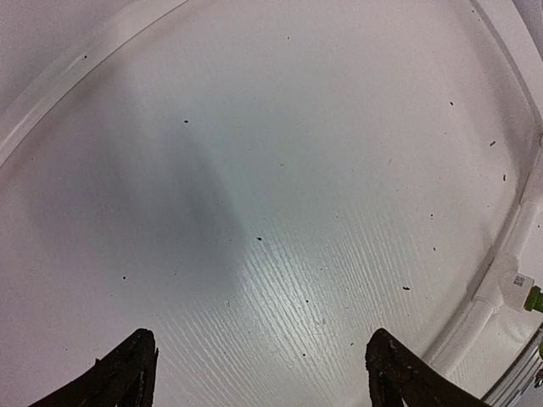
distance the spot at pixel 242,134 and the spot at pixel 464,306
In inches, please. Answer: Roughly 11.3 in
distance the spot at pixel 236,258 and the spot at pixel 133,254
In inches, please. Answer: Roughly 2.8 in
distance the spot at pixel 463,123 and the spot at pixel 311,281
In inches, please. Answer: Roughly 9.1 in
